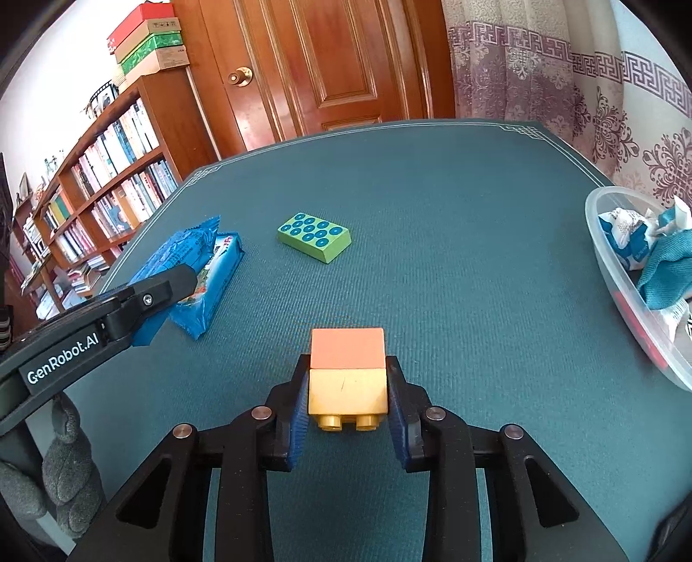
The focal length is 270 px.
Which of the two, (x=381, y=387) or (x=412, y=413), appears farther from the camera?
(x=381, y=387)

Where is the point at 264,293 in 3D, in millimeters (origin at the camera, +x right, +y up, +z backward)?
(-62, -1, -195)

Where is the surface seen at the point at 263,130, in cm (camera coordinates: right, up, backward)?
(-28.6, 55.1, -75.4)

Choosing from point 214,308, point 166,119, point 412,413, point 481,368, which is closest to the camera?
point 412,413

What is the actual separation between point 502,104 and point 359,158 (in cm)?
33.4

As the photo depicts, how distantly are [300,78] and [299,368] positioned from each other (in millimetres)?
873

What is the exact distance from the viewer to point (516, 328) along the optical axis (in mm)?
133

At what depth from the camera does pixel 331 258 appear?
0.659ft

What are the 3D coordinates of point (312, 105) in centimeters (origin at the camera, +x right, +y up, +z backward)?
(-11.0, 59.4, -68.8)

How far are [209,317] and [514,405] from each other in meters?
0.206

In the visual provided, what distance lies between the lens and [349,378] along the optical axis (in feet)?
0.330

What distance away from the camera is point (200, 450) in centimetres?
6.1

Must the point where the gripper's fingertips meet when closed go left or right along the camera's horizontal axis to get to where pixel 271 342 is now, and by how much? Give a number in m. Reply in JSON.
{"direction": "left", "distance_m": 0.049}

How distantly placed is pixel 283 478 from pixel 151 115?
91.0cm

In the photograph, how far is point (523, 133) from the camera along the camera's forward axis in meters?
0.323

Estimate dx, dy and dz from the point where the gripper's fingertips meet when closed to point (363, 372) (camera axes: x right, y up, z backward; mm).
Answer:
(5, 5, 28)

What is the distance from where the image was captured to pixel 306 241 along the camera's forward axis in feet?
0.655

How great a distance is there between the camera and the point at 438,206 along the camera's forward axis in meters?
0.221

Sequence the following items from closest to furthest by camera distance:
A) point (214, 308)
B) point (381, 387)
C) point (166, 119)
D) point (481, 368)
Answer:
point (381, 387) → point (481, 368) → point (214, 308) → point (166, 119)

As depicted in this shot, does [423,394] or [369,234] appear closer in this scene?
[423,394]

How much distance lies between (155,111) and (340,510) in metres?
0.944

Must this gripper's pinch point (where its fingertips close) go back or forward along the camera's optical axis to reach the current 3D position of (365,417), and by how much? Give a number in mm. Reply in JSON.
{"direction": "back", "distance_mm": 34}

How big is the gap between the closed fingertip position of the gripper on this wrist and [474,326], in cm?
7.6

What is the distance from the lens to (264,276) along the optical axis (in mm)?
208

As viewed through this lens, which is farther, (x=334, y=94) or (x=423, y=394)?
(x=334, y=94)

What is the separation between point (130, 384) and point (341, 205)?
25.9 centimetres

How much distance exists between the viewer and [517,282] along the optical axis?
6.03 inches
